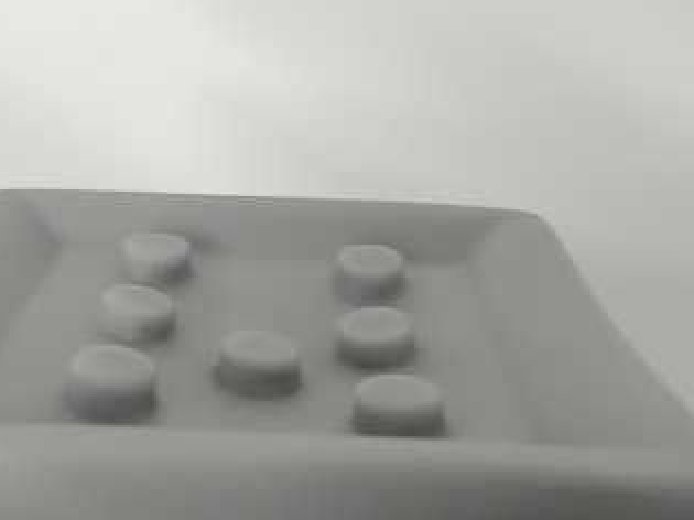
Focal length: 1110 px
Question: How much further from the lens than the point at column 291, row 380 is the point at column 93, row 155 (metres)? No need to be exact. Number only.
Answer: 0.12

Question: How much distance separates the camera from the point at column 417, row 71 (metres)? No need to be exact. Number only.
Answer: 0.20

Question: Estimate how far from the lens the point at column 311, row 307 is. Answer in metres. No need to be exact. Number only.
Answer: 0.10

Question: What distance is the point at column 551, row 56 from the camera at (metres)? No need to be exact. Number only.
Answer: 0.20

